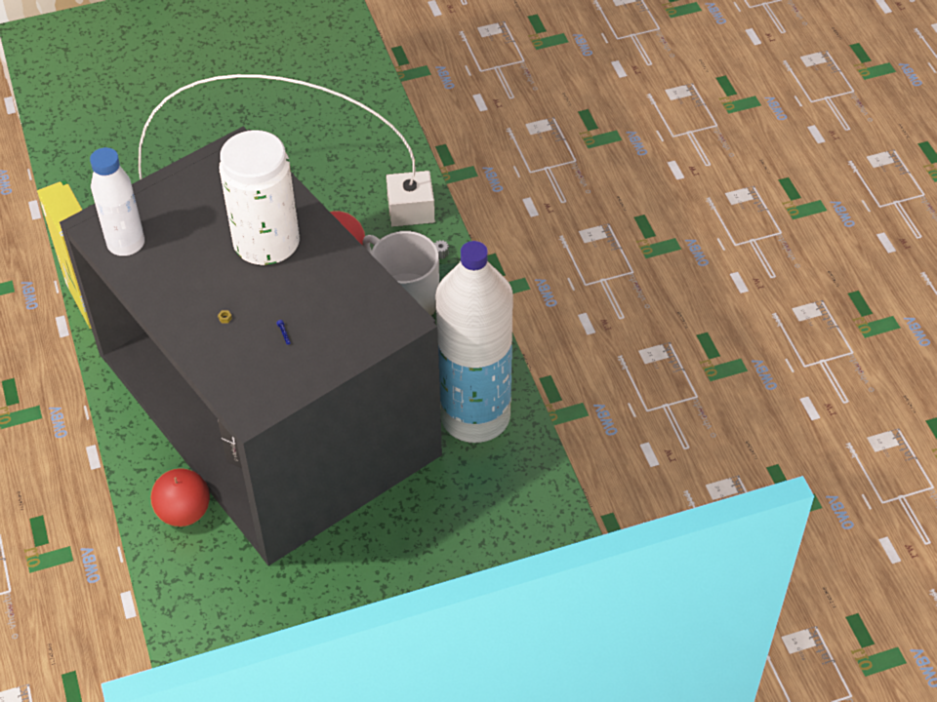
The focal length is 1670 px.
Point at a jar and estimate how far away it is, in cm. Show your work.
Pixel: (259, 197)
Edge pixels: (225, 203), (292, 192)
Apparent span = sqrt((292 - 225)**2 + (203 - 192)**2) = 68 px
True span ~ 7.4 cm
Distance = focal length * true span / apparent span = 1670 * 7.4 / 68 = 181.7 cm
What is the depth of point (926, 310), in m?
3.283
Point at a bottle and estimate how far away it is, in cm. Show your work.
Pixel: (474, 347)
Edge pixels: (438, 341), (511, 341)
Apparent span = 511 - 438 = 73 px
True span ~ 8.5 cm
Distance = focal length * true span / apparent span = 1670 * 8.5 / 73 = 194.5 cm
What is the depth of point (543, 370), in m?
3.202
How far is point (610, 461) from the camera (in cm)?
307.3
